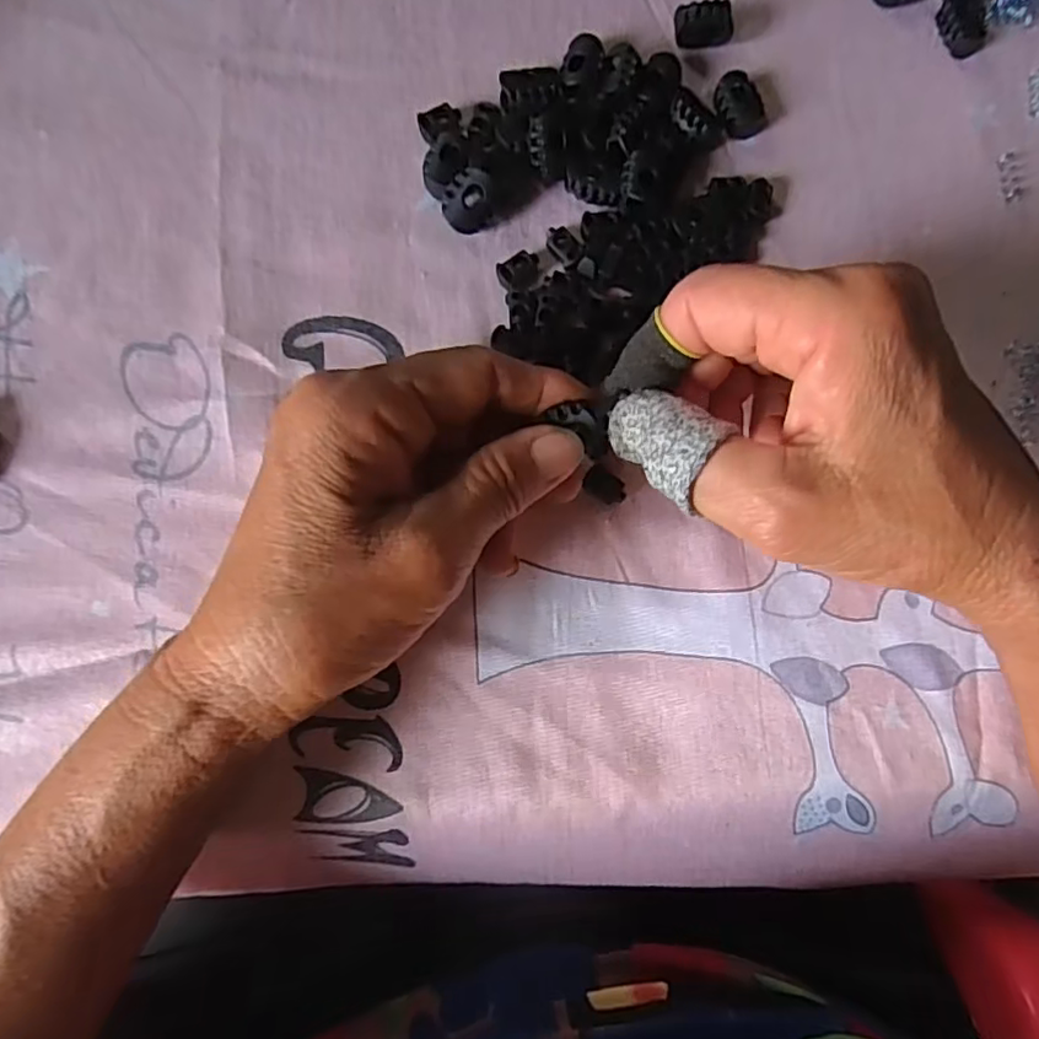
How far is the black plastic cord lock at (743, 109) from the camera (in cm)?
26.9
